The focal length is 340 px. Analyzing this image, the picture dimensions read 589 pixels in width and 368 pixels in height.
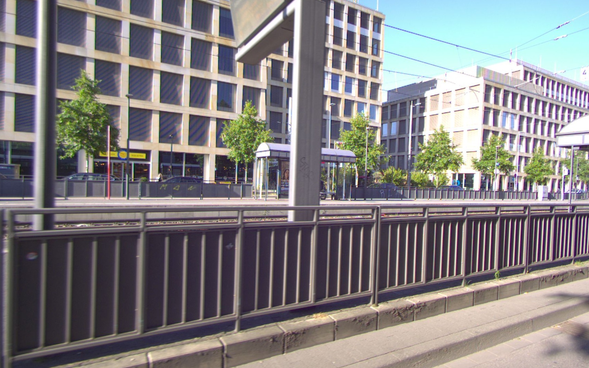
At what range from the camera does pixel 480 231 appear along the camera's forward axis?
4271 mm

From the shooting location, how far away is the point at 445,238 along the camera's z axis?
12.8 feet

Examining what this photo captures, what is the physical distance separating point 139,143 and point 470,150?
53156 millimetres

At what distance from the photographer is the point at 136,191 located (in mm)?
16024

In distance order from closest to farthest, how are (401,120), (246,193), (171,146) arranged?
(246,193)
(171,146)
(401,120)

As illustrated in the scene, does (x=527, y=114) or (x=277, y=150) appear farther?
(x=527, y=114)

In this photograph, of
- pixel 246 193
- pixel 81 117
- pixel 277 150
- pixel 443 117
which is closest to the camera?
pixel 277 150

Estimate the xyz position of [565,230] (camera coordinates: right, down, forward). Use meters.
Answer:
(4.38, 0.72, 5.38)

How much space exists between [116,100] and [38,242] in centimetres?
2999

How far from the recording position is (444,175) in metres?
58.2

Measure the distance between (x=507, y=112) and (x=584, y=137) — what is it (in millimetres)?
63975

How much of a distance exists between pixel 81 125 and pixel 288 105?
2609 centimetres

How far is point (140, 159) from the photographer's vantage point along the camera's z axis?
107 feet

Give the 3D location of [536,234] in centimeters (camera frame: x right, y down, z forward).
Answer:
(359, 72, 492)

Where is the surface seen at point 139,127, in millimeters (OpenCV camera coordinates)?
(-14695, -5164, 32585)

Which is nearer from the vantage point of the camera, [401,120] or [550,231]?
[550,231]

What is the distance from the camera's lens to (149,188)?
53.5 feet

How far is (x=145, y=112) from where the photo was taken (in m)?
32.7

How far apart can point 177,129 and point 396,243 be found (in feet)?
111

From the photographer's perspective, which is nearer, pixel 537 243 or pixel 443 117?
pixel 537 243

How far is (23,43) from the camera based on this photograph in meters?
2.12

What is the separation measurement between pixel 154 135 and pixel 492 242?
33.1 m

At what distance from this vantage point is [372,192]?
23131 mm
